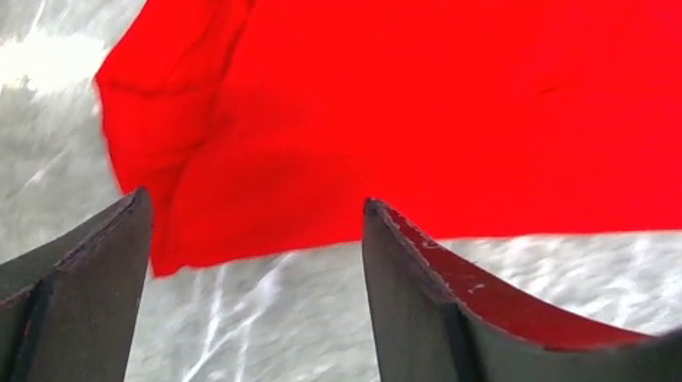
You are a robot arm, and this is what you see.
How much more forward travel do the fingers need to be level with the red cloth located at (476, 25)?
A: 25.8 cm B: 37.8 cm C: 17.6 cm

C: 17.6 cm

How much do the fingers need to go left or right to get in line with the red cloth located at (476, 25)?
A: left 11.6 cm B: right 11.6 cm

B: right 11.6 cm

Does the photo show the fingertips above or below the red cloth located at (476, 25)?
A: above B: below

B: below

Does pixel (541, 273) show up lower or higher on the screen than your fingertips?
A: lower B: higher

A: lower

